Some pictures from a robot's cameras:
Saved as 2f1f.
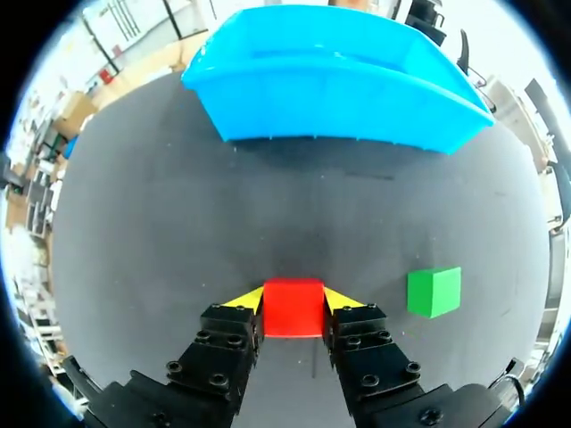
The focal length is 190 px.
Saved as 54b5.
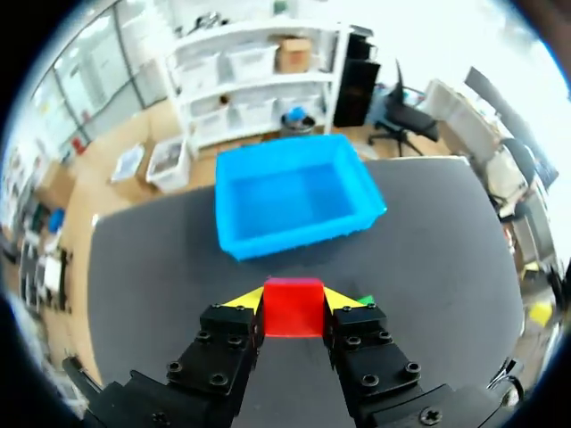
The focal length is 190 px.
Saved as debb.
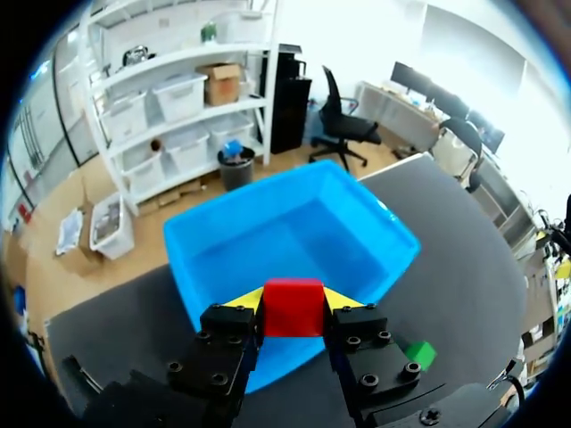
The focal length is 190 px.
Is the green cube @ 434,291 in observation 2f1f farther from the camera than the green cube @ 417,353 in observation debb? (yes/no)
no

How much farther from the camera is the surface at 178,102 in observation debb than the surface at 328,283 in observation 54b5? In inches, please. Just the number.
17.5

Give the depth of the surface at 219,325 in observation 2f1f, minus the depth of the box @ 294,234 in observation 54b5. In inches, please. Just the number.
-6.4

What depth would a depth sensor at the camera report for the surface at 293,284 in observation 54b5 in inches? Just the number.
3.8

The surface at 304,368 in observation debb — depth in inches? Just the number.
5.9

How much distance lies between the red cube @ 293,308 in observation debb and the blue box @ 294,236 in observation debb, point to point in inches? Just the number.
6.3

